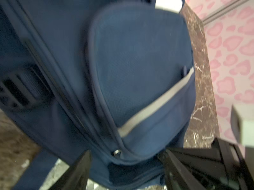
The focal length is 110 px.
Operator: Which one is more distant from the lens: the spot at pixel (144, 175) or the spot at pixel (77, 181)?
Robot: The spot at pixel (144, 175)
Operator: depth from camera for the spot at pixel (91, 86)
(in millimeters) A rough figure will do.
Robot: About 98 mm
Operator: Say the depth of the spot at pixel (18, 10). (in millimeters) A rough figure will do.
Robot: About 74 mm
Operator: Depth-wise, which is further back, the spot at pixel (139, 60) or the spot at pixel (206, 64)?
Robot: The spot at pixel (206, 64)
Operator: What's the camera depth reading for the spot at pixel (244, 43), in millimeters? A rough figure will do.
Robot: About 532 mm
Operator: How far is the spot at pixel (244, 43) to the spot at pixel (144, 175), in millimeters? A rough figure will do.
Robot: About 762 mm
